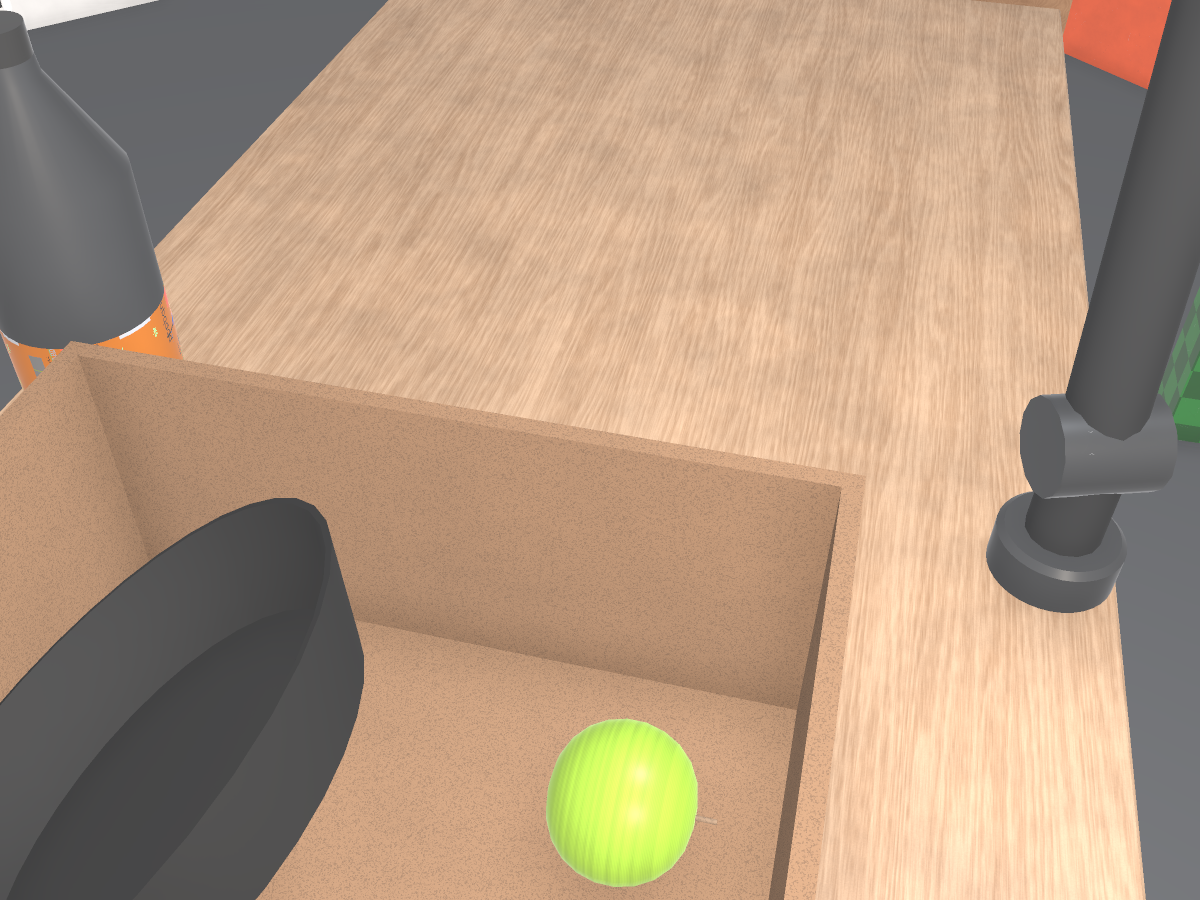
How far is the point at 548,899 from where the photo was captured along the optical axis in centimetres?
57.5

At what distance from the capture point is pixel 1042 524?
697 millimetres

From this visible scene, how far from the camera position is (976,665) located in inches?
26.94

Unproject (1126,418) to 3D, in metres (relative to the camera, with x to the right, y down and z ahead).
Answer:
(0.274, -0.016, 0.634)

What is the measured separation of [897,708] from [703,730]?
10.8 cm

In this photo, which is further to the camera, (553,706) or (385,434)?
(553,706)

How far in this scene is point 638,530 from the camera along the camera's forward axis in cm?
59.4

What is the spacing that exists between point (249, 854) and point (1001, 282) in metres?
0.770

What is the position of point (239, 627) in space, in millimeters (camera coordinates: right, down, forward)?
(-162, 80, 547)

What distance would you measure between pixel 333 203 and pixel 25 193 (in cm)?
47.2

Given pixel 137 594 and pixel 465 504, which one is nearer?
pixel 137 594

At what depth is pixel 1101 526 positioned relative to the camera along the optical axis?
27.01 inches

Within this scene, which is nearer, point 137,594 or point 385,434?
point 137,594

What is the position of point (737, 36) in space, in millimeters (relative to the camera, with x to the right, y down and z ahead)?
(148, -445, 1309)

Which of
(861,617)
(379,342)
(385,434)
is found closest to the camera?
(385,434)

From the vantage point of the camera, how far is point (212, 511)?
66.5 cm

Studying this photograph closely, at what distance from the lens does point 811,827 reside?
41.9cm

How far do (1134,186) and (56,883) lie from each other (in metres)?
0.561

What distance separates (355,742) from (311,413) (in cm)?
17.7

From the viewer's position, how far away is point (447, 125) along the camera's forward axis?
3.777 feet

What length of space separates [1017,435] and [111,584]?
0.583 m

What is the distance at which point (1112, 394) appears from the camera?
24.69 inches

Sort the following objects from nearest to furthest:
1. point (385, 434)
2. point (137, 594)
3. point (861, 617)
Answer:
point (137, 594) → point (385, 434) → point (861, 617)
